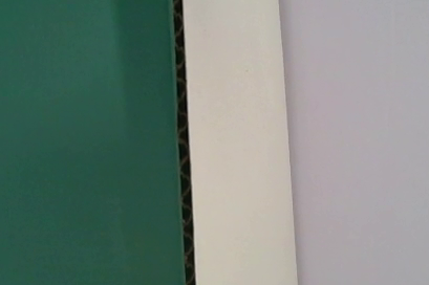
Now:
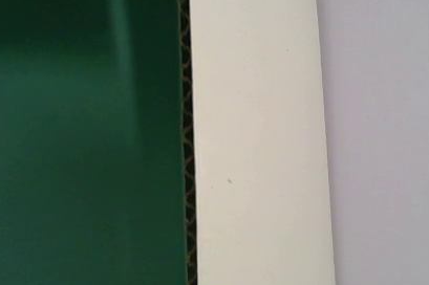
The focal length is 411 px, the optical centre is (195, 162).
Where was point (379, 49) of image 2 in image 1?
[339, 67]
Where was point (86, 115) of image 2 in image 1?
[2, 174]
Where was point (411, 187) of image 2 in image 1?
[369, 199]
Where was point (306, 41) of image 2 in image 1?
[268, 58]
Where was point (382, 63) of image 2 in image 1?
[342, 80]
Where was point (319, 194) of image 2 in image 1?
[280, 205]
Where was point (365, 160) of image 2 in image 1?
[326, 173]
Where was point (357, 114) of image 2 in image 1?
[318, 128]
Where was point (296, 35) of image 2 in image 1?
[257, 53]
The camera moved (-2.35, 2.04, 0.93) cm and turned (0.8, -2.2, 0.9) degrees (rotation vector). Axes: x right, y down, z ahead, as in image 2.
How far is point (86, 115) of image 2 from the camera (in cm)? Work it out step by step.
Match in image 1: (2, 174)
Lens distortion: small
With the camera's turn undone = (2, 174) rotated by (-0.8, 2.2, -0.9) degrees = (21, 182)
Shift in y = 182 - 115 = 67 px
Pixels from centre = 182 - 162 = 20 px
Depth = (focal length * move down - pixels from centre * move ahead) / shift = (411 * 2.04 - 20 * 0.93) / 67 = (838.44 - 18.6) / 67 = 819.84 / 67 = 12.2 cm
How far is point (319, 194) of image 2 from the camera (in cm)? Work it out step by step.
Match in image 1: (280, 205)
Lens distortion: small
With the camera's turn undone = (280, 205) rotated by (-0.8, 2.2, -0.9) degrees = (297, 210)
Shift in x = 297 - 319 = -22 px
Pixels from centre = 297 - 195 = 102 px
Depth = (focal length * move right - pixels from centre * move ahead) / shift = (411 * (-2.35) - 102 * 0.93) / (-22) = (-965.85 - 94.86) / (-22) = -1060.71 / (-22) = 48.2 cm
